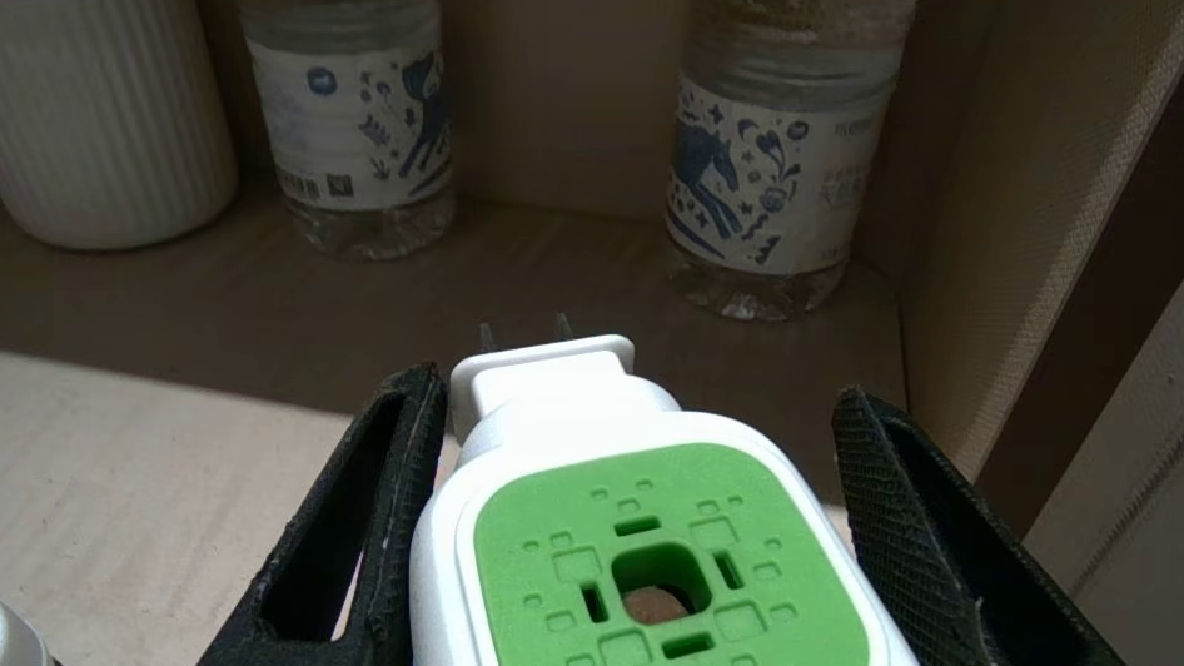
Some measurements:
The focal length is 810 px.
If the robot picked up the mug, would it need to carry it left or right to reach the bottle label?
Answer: right
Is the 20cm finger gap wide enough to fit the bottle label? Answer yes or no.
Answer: yes
